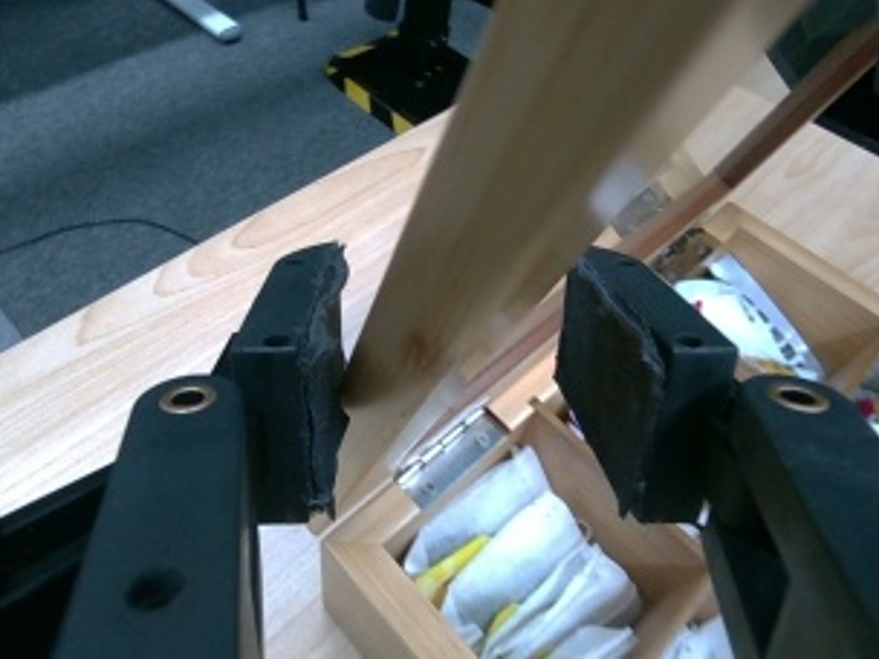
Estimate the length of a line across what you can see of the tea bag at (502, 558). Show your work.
True size: about 2.0 cm
Opposite edges: (488, 543), (530, 587)
Size in pixels = sqrt((530 - 488)^2 + (587 - 543)^2) = 61 px
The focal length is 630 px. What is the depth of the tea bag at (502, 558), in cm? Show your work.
Distance from the camera = focal length * true size / size in pixels = 630 * 2.0 / 61 = 20.7 cm
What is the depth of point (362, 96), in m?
1.501
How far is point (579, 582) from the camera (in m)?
0.194
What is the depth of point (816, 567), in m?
0.054
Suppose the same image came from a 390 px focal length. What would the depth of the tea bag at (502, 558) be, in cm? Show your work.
Distance from the camera = focal length * true size / size in pixels = 390 * 2.0 / 61 = 12.8 cm
